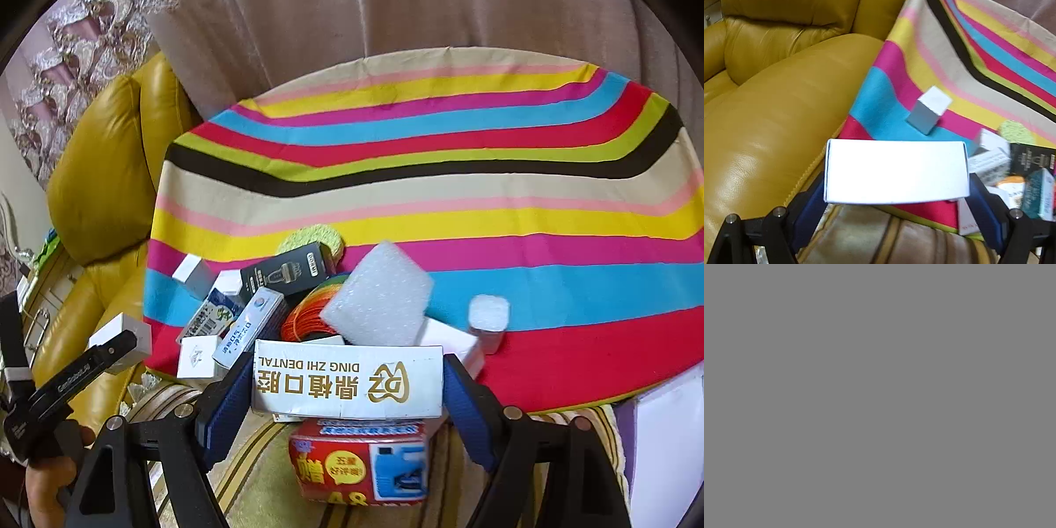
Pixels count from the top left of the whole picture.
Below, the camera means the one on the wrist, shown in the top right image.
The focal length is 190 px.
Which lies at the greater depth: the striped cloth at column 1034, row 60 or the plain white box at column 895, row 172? striped cloth
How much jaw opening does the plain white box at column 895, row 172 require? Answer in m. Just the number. 0.034
